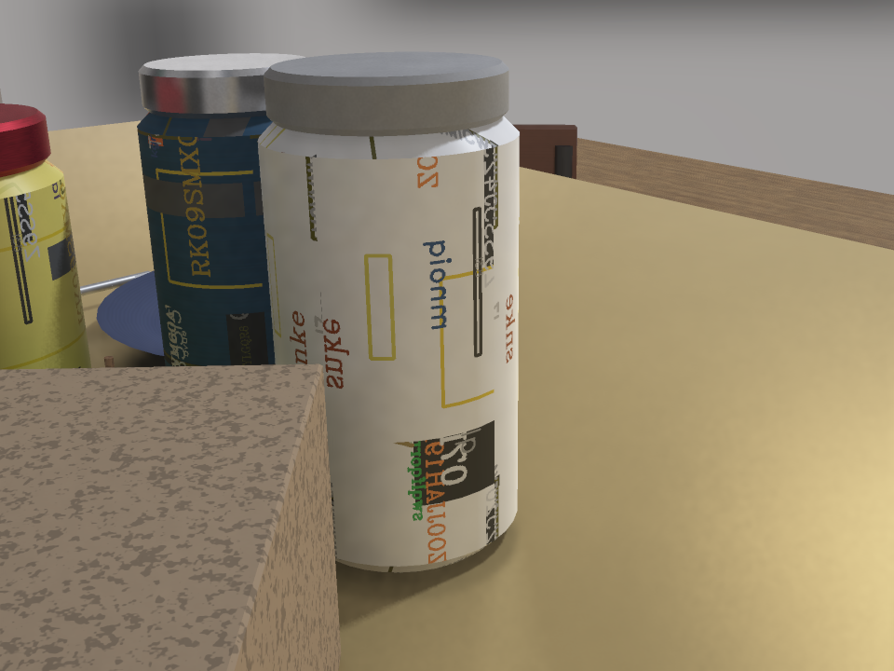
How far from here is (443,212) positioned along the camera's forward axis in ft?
0.918

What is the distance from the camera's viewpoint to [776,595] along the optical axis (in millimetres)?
306

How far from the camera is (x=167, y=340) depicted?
1.225ft

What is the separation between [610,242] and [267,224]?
0.396m

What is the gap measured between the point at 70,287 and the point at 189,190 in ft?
0.158

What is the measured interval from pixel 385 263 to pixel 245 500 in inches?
4.07

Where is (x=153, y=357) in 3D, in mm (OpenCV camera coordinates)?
(-136, 10, 493)

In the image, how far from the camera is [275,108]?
0.286m

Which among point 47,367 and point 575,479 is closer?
point 47,367

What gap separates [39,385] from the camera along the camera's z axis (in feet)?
0.803

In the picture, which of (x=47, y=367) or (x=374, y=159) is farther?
(x=47, y=367)

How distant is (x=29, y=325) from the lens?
0.318m

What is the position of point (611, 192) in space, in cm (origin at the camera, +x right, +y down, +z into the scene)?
(12.3, -10.7, 79.7)

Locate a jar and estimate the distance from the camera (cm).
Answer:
(400, 291), 28.4 cm

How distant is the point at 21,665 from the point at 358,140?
163 millimetres

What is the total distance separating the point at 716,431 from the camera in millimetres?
409

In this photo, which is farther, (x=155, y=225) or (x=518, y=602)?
(x=155, y=225)

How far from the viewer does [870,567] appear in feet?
1.047
